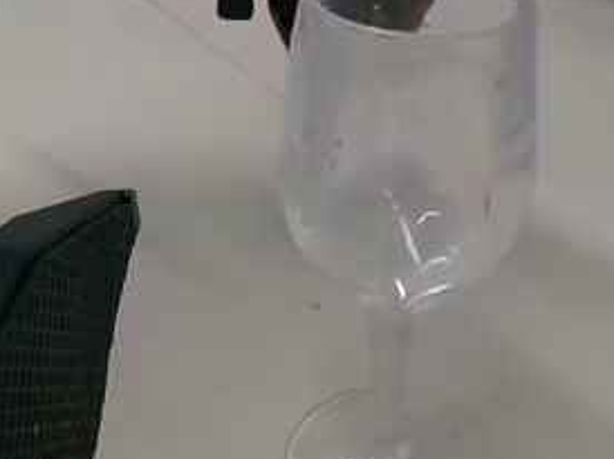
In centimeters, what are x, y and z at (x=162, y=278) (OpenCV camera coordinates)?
(-6.1, 2.0, 38.9)

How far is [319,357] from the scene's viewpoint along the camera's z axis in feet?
1.160

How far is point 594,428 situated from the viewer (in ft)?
1.070

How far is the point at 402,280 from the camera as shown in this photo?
0.236m

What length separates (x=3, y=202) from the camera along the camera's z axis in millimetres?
436

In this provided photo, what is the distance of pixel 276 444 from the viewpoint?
32.2cm

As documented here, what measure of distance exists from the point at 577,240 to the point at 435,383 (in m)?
0.113

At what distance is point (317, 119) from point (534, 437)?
159mm

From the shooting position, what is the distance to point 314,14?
216 millimetres

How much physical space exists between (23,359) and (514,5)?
0.575 ft

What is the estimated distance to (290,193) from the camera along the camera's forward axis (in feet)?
0.796

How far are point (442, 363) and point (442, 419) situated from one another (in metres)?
0.027

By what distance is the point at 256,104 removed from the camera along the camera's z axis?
0.507 metres

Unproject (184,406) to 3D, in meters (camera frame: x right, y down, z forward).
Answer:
(-0.043, 0.062, 0.334)

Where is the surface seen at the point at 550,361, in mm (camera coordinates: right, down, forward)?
(93, 50, 352)

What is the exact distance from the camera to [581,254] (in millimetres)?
402
